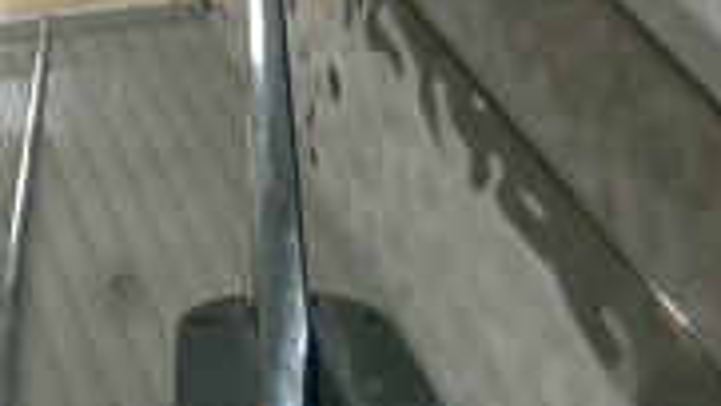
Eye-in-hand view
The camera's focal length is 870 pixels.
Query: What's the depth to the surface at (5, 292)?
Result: About 21.9 centimetres.
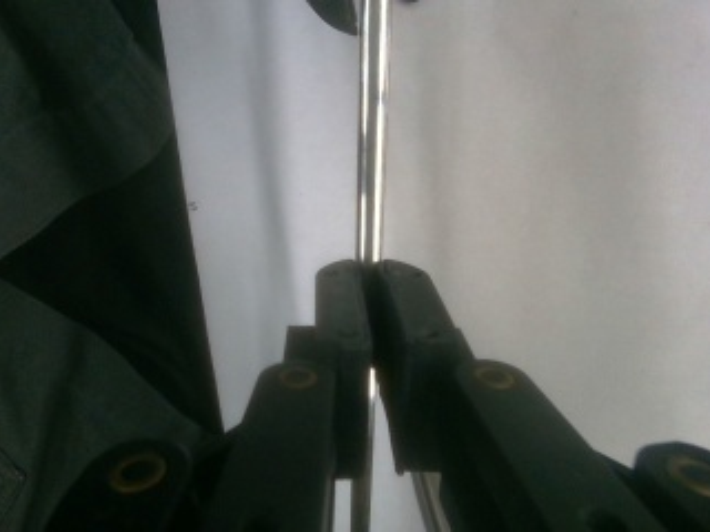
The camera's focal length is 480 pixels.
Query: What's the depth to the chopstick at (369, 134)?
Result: About 8.8 centimetres.
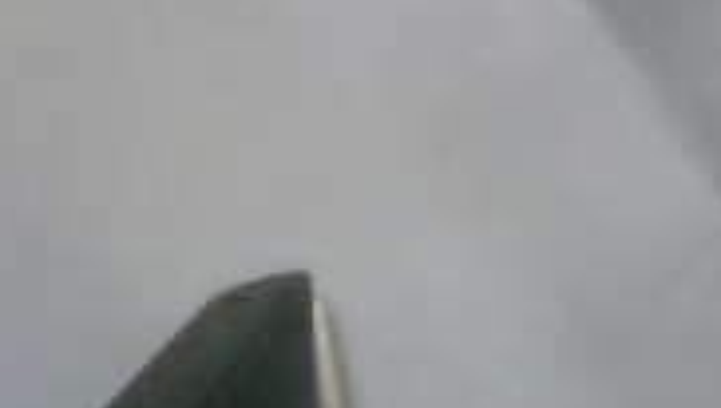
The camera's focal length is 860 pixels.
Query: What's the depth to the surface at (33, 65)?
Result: About 22.9 centimetres.
